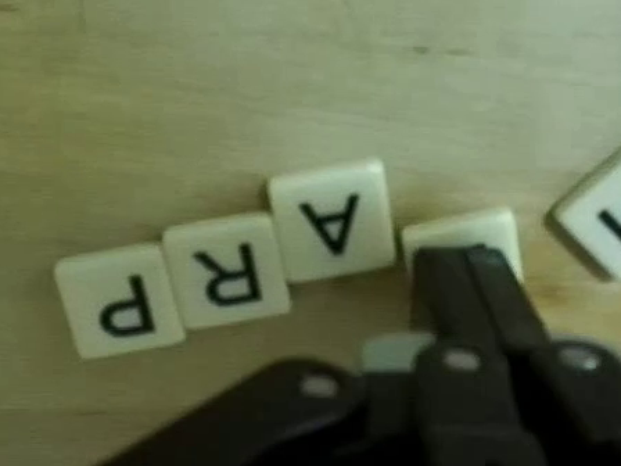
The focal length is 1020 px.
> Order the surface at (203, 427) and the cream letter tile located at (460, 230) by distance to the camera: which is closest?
the surface at (203, 427)
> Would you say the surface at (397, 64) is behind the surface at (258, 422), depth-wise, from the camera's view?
yes
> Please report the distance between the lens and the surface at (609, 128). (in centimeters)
17 cm
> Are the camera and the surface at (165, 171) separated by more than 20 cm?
no
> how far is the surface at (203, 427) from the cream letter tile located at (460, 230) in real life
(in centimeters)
7 cm
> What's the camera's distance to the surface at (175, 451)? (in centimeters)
11 cm
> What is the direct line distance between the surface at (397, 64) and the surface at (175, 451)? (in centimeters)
8 cm
